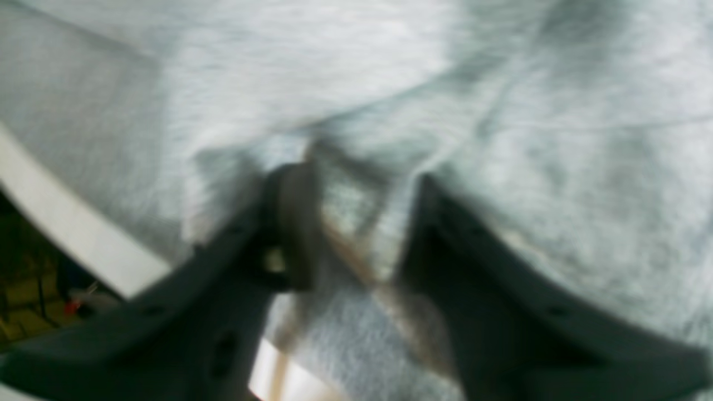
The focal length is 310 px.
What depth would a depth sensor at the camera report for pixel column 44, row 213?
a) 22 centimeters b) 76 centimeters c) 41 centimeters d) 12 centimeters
a) 22 centimeters
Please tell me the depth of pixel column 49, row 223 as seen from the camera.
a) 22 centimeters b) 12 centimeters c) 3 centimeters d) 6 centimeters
a) 22 centimeters
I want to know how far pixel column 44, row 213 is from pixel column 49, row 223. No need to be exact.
1 centimeter
